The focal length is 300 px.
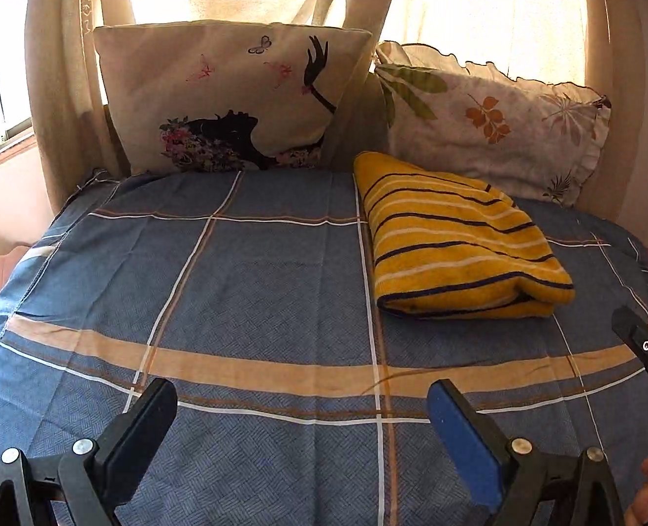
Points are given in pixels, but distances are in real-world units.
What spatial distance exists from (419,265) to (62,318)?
0.351 metres

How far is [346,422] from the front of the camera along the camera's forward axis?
17.6cm

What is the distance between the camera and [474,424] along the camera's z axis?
0.074 meters

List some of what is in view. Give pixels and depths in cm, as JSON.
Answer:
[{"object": "blue plaid bed sheet", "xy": [255, 277], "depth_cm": 28.5}]

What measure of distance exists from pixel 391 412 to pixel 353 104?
0.458 meters

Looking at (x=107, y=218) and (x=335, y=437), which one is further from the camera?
(x=107, y=218)

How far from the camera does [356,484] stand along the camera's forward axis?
0.466 feet

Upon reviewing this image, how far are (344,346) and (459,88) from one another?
0.408 meters

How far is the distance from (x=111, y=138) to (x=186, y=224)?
1.077 ft

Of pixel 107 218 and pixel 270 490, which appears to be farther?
pixel 107 218

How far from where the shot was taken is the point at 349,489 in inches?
5.52

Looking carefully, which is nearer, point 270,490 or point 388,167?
point 270,490

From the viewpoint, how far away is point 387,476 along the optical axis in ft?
0.476

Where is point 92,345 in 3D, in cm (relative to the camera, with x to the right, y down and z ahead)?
(-20.6, 6.9, 20.4)

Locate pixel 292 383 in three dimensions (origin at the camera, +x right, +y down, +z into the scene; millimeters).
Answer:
(-22, 84, 200)

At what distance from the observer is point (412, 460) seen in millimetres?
153

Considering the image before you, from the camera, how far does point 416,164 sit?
0.481 m

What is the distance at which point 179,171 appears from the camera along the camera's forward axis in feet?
1.466
